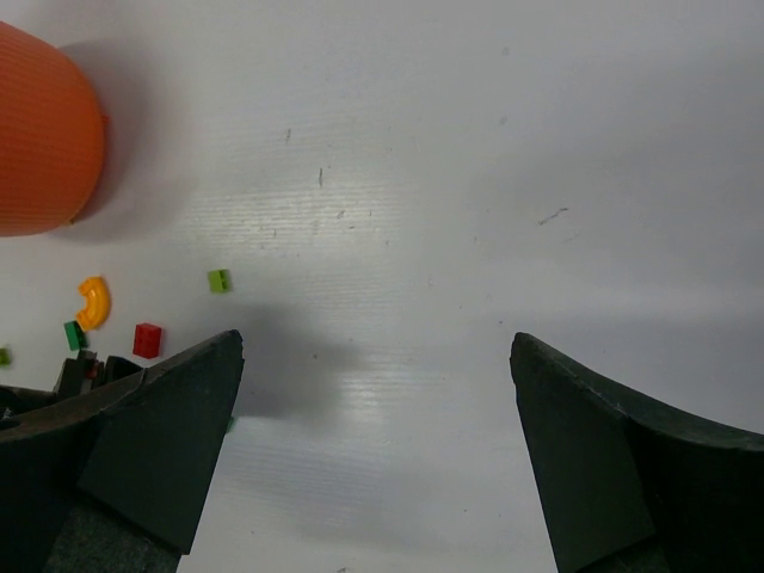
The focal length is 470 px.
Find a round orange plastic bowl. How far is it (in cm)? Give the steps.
Location: (51, 122)
Edge pixels: (52, 48), (52, 228)
Size in pixels = 228 − 48 = 180 px
Physical size ≈ 12.3 cm
Depth = focal length × physical size / size in pixels = 470 × 12.3 / 180 = 32.1 cm
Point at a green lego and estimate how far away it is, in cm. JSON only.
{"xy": [219, 277], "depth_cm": 33.4}
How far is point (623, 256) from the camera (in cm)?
26.9
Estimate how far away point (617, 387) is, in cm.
9.5
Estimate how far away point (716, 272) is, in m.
0.257
